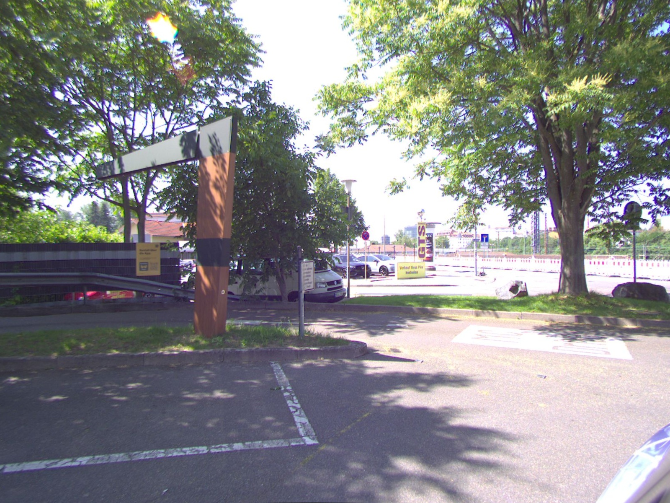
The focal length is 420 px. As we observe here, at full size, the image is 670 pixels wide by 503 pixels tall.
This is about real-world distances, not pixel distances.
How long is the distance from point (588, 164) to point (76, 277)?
12.5 meters

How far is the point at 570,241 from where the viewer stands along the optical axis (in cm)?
1043

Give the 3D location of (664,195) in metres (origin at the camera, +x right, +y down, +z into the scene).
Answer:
(7.74, -1.26, 10.16)

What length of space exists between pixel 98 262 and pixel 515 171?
39.2ft

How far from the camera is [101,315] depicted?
887 centimetres

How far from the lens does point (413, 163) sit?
14.4 metres

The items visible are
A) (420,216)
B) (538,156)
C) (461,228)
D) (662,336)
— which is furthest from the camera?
(420,216)

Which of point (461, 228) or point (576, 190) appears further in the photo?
point (461, 228)

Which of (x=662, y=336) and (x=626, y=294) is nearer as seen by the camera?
(x=662, y=336)

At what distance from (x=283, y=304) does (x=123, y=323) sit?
382 centimetres

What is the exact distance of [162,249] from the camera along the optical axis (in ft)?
35.9

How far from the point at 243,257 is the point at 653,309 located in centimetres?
944

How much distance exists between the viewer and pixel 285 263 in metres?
10.8

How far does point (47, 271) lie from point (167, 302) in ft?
9.75

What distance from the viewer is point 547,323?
8.55 m

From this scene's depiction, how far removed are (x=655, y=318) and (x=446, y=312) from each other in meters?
3.85

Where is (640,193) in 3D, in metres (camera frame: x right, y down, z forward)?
(7.26, -1.33, 10.25)

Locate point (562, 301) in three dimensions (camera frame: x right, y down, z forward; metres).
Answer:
(5.38, 1.13, 10.14)

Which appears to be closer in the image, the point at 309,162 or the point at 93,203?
the point at 93,203

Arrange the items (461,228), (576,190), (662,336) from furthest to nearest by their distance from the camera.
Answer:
(461,228)
(576,190)
(662,336)

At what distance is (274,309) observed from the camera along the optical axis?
1027 cm

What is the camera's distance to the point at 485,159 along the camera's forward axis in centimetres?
1178

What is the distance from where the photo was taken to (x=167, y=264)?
1103cm
